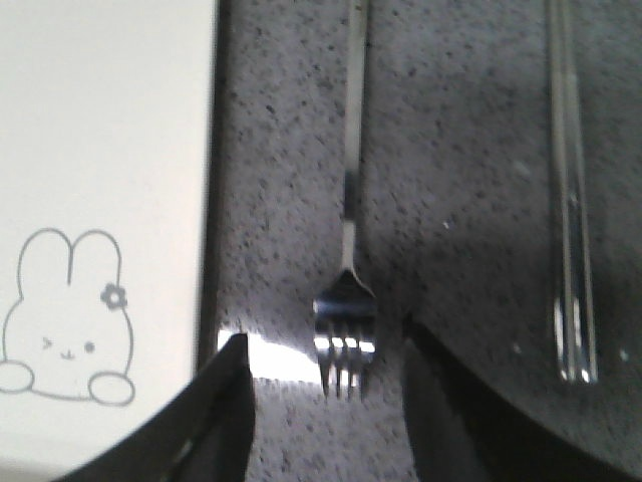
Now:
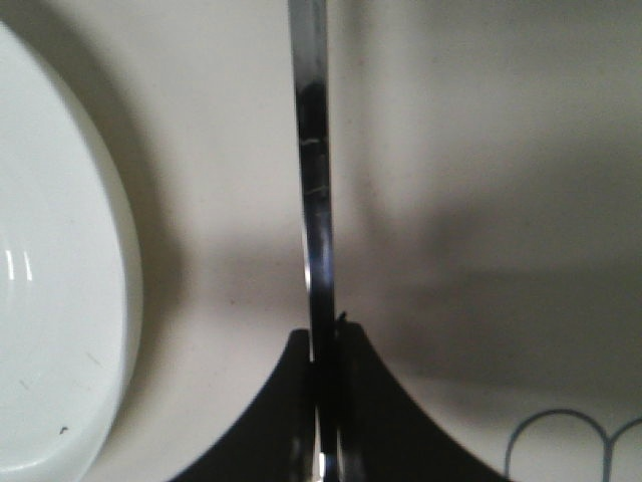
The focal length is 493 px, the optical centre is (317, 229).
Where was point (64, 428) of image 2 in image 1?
out of view
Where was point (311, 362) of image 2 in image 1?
on the gripper
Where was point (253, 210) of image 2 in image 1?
out of view
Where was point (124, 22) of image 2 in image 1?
out of view
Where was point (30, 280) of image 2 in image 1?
out of view
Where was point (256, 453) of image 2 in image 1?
on the gripper
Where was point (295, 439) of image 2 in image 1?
on the gripper
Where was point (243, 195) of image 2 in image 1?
out of view
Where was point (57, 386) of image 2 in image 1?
out of view
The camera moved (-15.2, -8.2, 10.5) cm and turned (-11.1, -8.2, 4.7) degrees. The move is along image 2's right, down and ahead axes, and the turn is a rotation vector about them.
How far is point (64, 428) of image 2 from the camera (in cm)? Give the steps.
Same point in image 1: out of view, so can't triangulate
Depth by eye: about 16.5 cm
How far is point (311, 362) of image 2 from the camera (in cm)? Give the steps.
Same point in image 1: it moves with the camera, so can't triangulate
Depth by eye: about 9.7 cm
